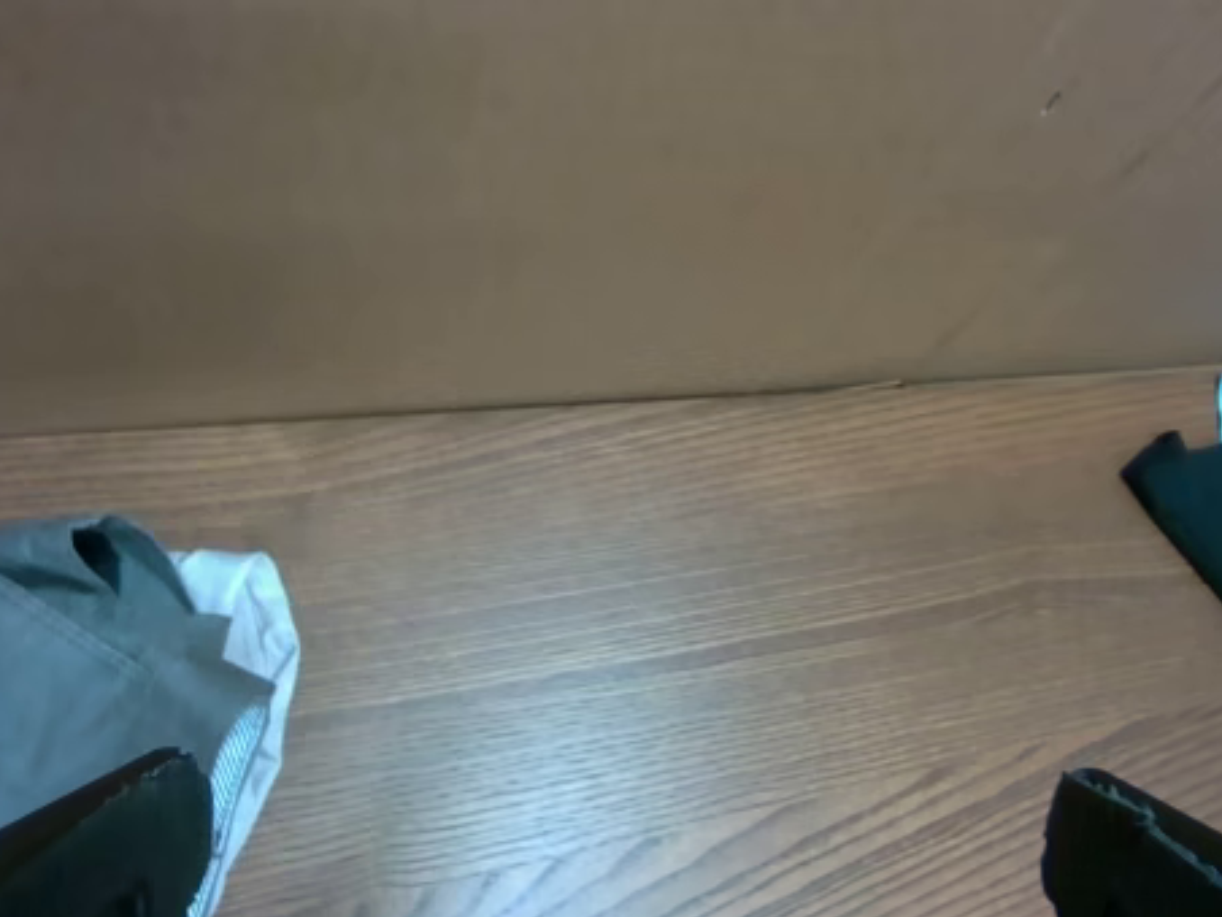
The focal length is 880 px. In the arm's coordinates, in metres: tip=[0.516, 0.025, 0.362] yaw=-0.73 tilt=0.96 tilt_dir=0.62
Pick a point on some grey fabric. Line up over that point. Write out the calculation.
Grey fabric: pixel (1, 661)
Spot straight below the gripper: (397, 903)
Gap right in the picture ≈ -0.159 m
Gap up in the picture ≈ 0.075 m
Picture right, in the arm's axes = (cos(yaw), sin(yaw)) = (cos(-0.73), sin(-0.73)) = (0.745, -0.667)
Picture up, in the arm's axes = (-sin(yaw), cos(yaw)) = (0.667, 0.745)
Move = gap right * picture right + gap up * picture up = -0.159 * (0.745, -0.667) + 0.075 * (0.667, 0.745) = (-0.068, 0.162) m
New position = tip + move = (0.516, 0.025) + (-0.068, 0.162) = (0.448, 0.187) m
Length of the move = sqrt((-0.068)^2 + 0.162^2) = 0.176 m
Lined up to begin with (within 0.02 m)? 0.176 >= 0.02, so no
